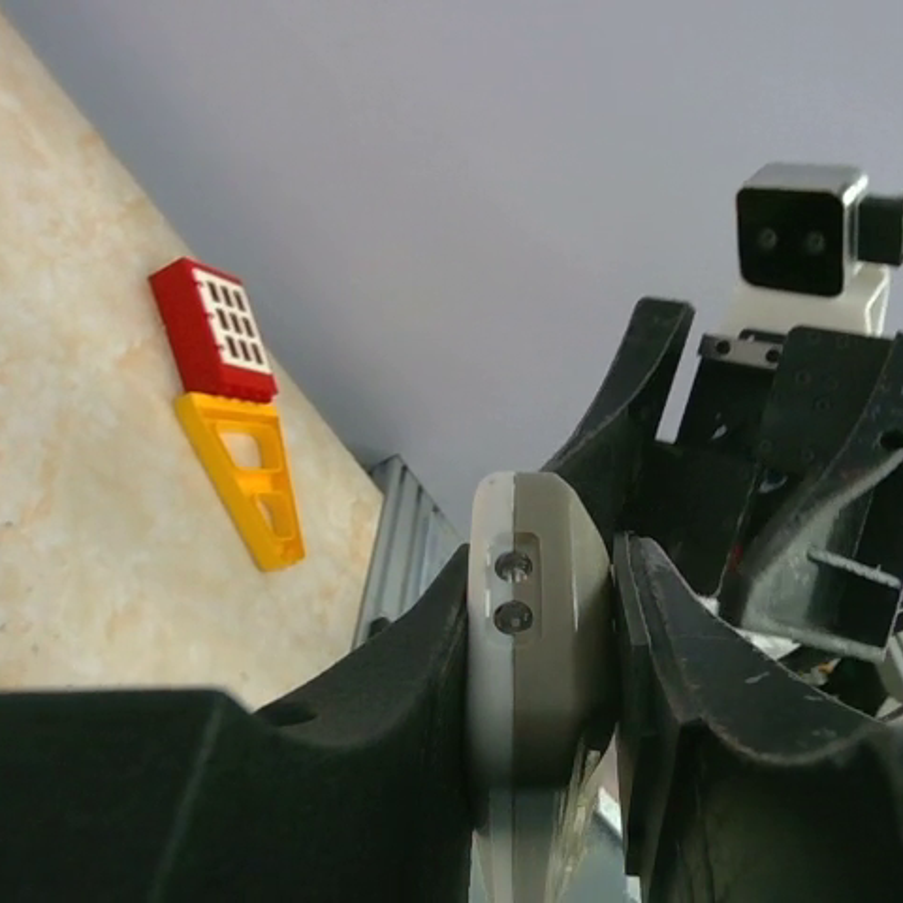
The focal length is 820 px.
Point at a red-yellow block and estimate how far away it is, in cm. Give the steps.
Position in the image: (251, 488)
Edges: (219, 398), (300, 559)
Size in pixels = √((300 - 219)² + (559 - 398)²) = 180 px
True size ≈ 12.5 cm
Depth = focal length × true size / size in pixels = 820 × 12.5 / 180 = 56.9 cm
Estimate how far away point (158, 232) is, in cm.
60.2
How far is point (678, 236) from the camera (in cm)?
70.8
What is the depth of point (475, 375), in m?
0.778
